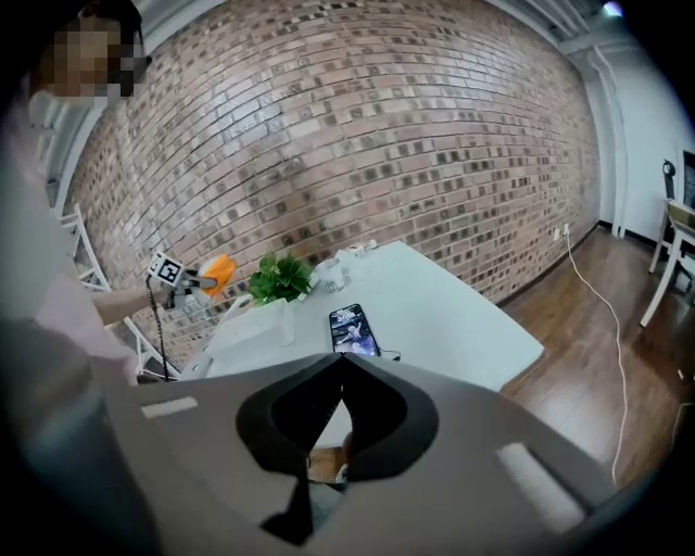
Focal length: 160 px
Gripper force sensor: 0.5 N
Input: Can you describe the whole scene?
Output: A wide-angle view looks past a dark gripper toward a white table holding a phone with a lit screen, a green leafy plant and some clear and white items. On the left, a person whose face is blurred holds a gripper device with a square black-and-white marker and something orange at its end. Behind them is a brick wall, and a white cable runs across the wooden floor on the right.
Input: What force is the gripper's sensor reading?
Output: 0.5 N
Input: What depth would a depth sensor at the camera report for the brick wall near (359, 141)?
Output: ~496 mm.
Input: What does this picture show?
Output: It shows a gripper's view of a white table with a phone and a green plant on it, in front of a brick wall, with a person standing on the left.
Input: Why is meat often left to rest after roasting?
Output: Resting lets the juices settle back through the meat, so less is lost when it is carved.
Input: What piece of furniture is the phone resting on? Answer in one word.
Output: Table
